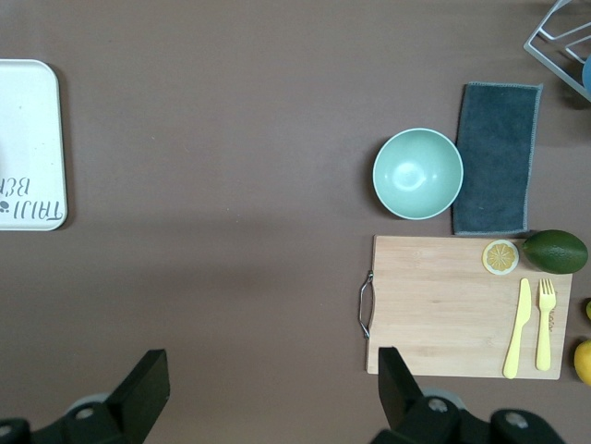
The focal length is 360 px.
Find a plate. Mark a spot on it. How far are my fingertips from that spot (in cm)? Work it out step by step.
Where the fingertips would meet: pixel (274, 353), depth ≈ 16.4 cm
Plate: pixel (33, 205), depth ≈ 57.5 cm
Ahead = object depth − fingertip depth = 57.5 − 16.4 = 41.1 cm
Right of the fingertips ≈ -41.8 cm
Down from the fingertips ≈ -8.9 cm
Total distance = √(ahead² + right² + down²) = √(41.1² + (-41.8)² + (-8.9)²) = 59.3 cm
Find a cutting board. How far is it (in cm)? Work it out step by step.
Pixel: (446, 312)
Edges: (373, 303), (567, 311)
Apparent size = √((567 − 373)² + (311 − 303)²) = 194 px
True size ≈ 32.5 cm
Depth = focal length × true size ÷ apparent size = 360 × 32.5 ÷ 194 = 60.3 cm
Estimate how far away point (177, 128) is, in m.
0.564
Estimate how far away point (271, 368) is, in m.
0.610
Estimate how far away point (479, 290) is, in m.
0.583
